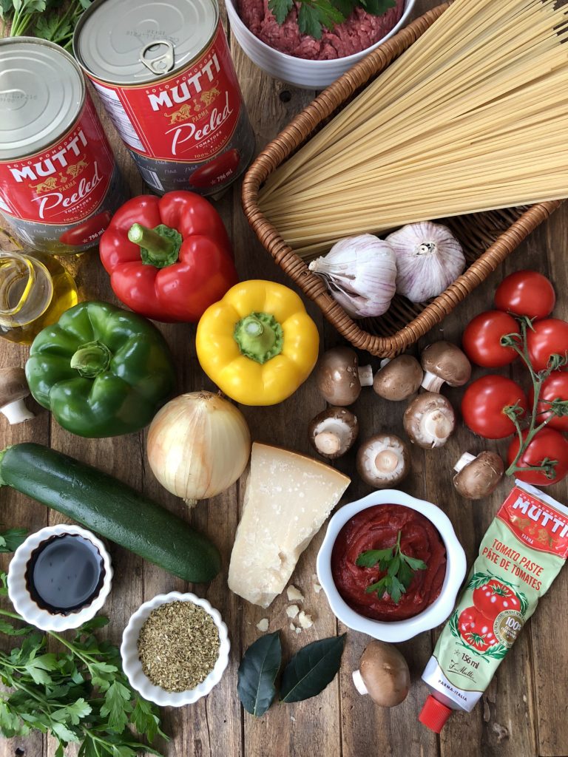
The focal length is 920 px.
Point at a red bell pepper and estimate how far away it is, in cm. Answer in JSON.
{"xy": [168, 255], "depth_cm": 58.1}
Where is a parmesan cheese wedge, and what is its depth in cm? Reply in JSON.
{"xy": [279, 519], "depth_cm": 61.8}
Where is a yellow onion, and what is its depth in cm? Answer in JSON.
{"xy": [197, 446], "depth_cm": 58.7}
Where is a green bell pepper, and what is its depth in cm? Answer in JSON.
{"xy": [100, 370], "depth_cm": 58.4}
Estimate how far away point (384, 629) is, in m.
0.594
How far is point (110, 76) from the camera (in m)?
0.520
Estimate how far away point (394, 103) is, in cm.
58.7
